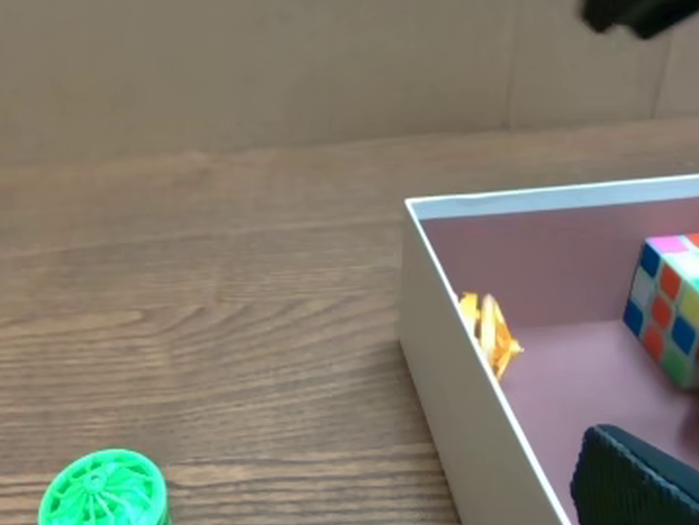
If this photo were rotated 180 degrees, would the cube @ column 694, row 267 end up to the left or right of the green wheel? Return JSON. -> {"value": "left"}
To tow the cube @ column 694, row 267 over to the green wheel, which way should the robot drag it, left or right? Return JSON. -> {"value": "left"}
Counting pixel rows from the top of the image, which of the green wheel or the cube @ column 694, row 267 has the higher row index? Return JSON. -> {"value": "the green wheel"}
